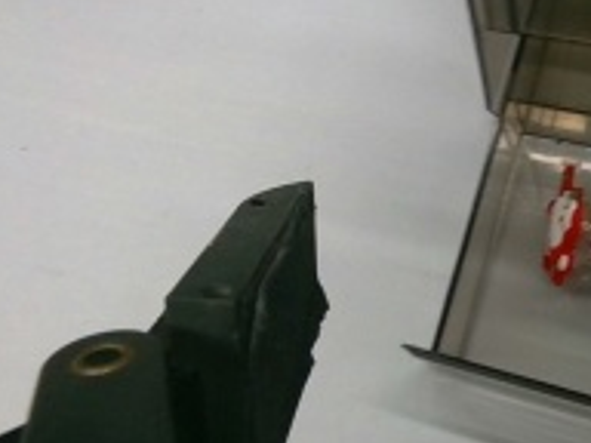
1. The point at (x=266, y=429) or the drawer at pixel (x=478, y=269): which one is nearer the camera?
The point at (x=266, y=429)
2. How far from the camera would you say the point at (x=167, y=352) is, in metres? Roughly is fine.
Approx. 0.07 metres
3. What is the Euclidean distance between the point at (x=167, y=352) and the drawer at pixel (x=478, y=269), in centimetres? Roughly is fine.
Approx. 11 centimetres
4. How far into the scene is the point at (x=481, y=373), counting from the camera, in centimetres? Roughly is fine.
Approx. 15 centimetres
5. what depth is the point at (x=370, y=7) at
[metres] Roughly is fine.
Approx. 0.21 metres
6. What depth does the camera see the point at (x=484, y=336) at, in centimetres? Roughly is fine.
Approx. 16 centimetres
